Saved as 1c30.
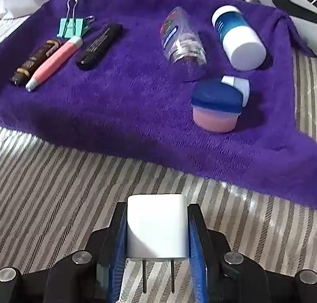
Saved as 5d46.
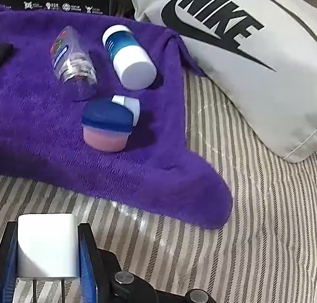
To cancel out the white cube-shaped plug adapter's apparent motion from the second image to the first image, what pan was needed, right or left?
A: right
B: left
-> A: right
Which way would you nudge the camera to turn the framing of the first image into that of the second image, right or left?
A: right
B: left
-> A: right
